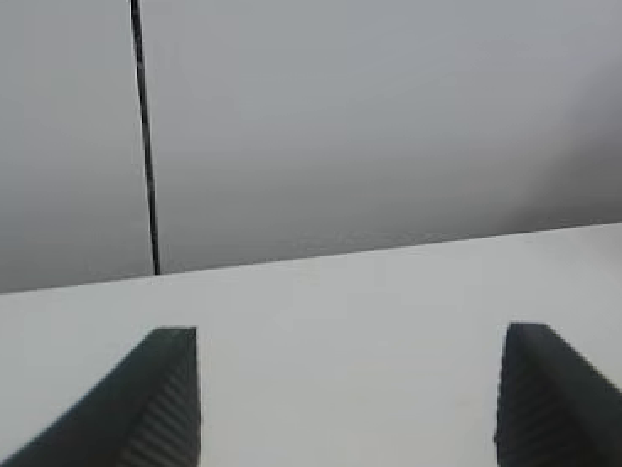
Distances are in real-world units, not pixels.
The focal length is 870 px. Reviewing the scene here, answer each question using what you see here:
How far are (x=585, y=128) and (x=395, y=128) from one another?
0.13m

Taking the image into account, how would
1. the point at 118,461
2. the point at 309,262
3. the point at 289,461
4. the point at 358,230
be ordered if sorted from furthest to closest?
the point at 358,230
the point at 309,262
the point at 289,461
the point at 118,461

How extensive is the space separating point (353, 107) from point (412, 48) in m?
0.05

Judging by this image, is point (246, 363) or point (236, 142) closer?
point (246, 363)

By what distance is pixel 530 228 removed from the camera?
597mm

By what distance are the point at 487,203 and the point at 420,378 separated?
0.21 meters

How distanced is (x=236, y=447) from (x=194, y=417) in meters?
0.25

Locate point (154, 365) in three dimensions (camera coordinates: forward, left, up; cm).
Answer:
(10.7, 1.9, -1.6)

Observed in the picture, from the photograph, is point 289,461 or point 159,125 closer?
point 289,461

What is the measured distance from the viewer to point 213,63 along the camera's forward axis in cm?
46.7

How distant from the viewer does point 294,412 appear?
37.7 cm

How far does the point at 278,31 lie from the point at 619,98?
0.761 feet

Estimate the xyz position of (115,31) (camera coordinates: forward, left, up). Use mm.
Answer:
(443, 99, 103)

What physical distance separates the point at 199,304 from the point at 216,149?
106 mm

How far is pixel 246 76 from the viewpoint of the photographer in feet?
1.56

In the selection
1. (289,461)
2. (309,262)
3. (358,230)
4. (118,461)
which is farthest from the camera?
(358,230)

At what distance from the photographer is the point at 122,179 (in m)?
0.50

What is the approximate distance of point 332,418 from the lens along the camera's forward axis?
0.38m

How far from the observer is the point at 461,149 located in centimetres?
54.3

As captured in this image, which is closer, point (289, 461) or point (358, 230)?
point (289, 461)

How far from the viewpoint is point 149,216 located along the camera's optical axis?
0.52 meters

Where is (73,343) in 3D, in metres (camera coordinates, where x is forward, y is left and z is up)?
(0.410, 0.108, -0.050)

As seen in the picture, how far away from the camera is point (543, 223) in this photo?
23.54 inches
